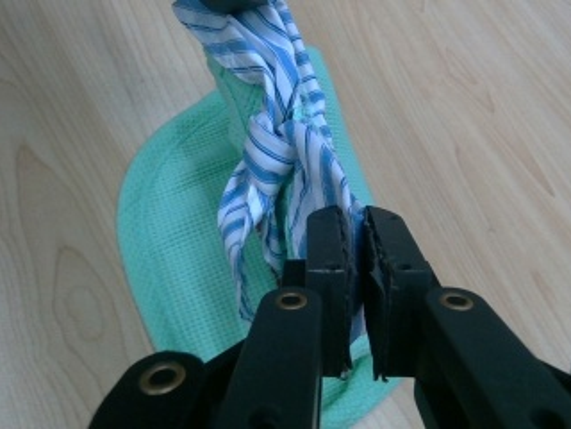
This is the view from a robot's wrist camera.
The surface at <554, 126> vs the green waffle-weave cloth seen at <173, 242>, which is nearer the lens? The green waffle-weave cloth seen at <173, 242>.
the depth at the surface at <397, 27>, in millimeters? Approximately 280 mm.
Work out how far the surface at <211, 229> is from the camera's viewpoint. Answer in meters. Approximately 0.194 m.
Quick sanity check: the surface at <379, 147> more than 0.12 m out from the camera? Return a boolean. True
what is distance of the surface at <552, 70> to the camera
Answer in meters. Approximately 0.296 m.
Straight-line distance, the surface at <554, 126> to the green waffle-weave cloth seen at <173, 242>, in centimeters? Approximately 27.7 cm.
